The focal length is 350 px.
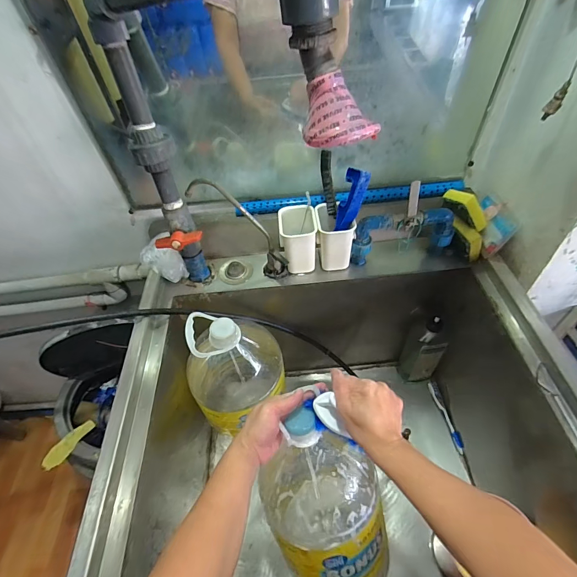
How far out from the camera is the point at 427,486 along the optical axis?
36.6 centimetres

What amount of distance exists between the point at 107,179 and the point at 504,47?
2.500 feet

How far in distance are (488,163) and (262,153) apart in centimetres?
48.1

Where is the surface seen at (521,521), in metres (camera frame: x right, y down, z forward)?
(0.210, 0.210, 0.313)

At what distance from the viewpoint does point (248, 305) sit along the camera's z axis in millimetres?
762

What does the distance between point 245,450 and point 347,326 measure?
28.52 inches

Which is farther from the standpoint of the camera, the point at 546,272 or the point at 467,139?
the point at 467,139

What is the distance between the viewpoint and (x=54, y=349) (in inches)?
32.89

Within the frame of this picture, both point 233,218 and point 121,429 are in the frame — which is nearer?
point 121,429

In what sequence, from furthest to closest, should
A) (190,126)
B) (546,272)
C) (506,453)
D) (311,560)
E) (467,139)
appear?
(190,126), (506,453), (467,139), (546,272), (311,560)

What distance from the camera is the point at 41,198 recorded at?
31.43 inches

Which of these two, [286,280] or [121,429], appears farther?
[286,280]

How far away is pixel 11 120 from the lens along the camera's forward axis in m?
0.64

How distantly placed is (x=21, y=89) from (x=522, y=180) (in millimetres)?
892

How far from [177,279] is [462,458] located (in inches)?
31.32

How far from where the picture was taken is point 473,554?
12.49 inches

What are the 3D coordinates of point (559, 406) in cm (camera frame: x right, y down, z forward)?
(40.4, 17.6, 51.8)

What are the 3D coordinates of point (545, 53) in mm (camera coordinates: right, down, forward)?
(406, -371, 548)

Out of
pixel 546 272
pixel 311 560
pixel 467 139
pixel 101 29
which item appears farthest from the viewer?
pixel 467 139

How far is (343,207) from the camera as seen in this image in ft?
2.22

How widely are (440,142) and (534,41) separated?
19.5 cm

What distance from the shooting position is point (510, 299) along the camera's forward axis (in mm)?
644

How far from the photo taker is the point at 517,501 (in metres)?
0.84
